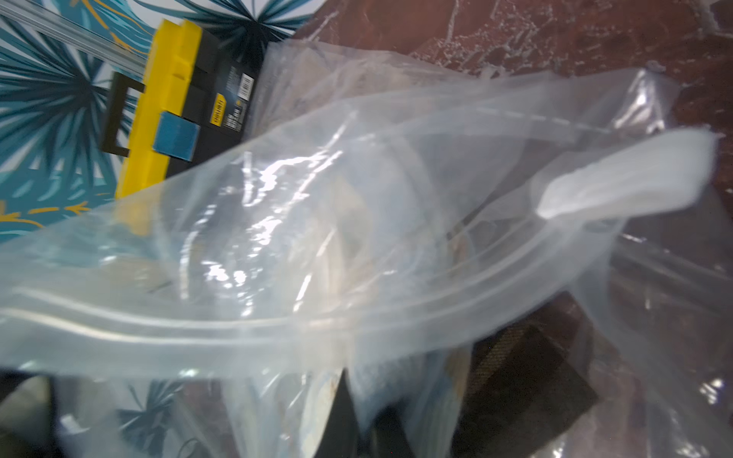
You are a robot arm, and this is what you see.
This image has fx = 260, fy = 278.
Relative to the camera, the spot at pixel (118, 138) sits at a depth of 46 centimeters.
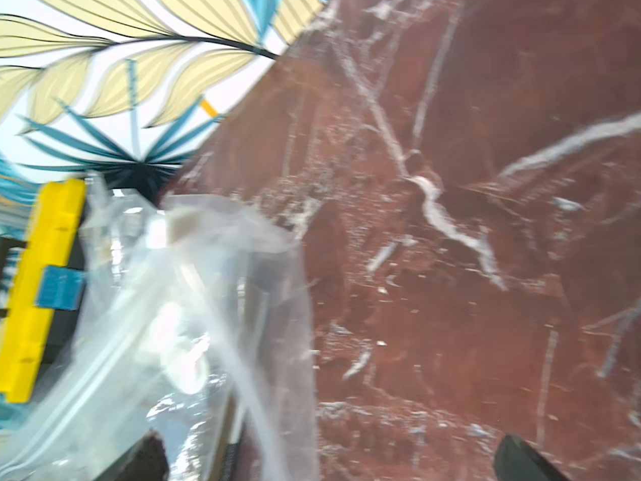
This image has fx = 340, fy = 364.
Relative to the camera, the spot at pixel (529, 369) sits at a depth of 20 centimeters.
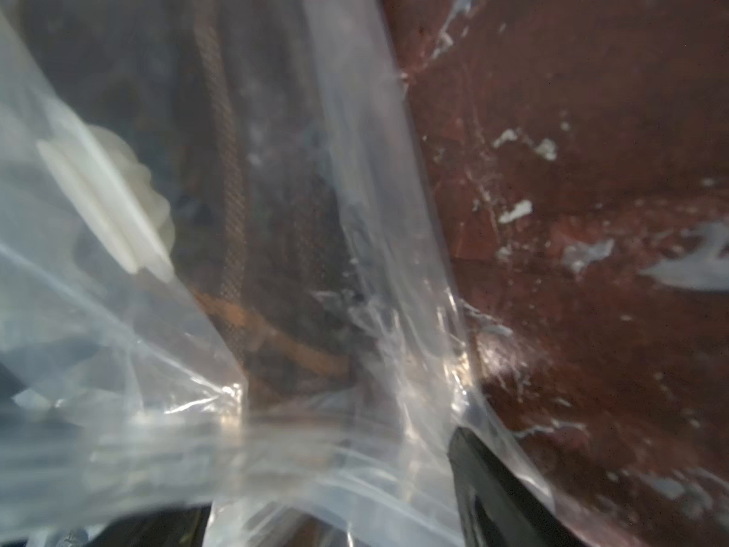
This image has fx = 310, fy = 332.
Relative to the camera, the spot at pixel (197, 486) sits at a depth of 8 centimeters.
